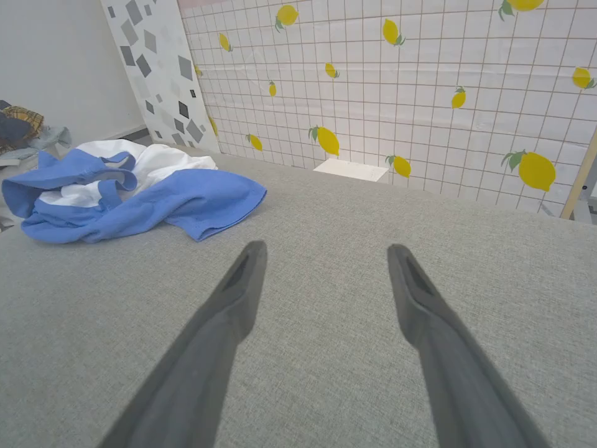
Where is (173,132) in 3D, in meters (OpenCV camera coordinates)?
(-0.592, -0.435, 1.484)

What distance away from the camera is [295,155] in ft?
3.638

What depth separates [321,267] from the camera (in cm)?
27.3

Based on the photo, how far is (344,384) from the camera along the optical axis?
0.616ft

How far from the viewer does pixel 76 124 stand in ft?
5.595

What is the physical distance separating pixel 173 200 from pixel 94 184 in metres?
0.104

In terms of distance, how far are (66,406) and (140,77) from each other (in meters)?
1.527

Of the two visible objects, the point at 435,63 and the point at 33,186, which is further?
the point at 435,63

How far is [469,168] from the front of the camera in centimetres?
77.3

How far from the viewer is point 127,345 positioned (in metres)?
0.237

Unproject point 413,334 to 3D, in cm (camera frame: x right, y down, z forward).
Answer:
(3.2, 3.0, 8.3)

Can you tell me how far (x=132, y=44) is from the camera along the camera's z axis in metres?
1.302

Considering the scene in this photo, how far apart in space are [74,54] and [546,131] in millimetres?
2074

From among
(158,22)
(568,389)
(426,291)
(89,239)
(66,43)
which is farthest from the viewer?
(66,43)

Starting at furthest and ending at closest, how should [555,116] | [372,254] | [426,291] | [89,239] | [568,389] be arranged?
[555,116]
[89,239]
[372,254]
[568,389]
[426,291]

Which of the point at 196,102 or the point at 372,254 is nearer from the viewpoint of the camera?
the point at 372,254

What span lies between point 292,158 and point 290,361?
97.0cm

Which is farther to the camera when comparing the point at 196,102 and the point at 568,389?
the point at 196,102

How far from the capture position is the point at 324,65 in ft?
2.839

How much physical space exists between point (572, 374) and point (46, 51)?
2155mm

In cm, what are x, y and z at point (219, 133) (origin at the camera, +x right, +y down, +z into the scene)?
(-32.4, -37.6, 129.4)

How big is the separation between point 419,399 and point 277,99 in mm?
1006

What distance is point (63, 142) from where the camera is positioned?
1336 mm
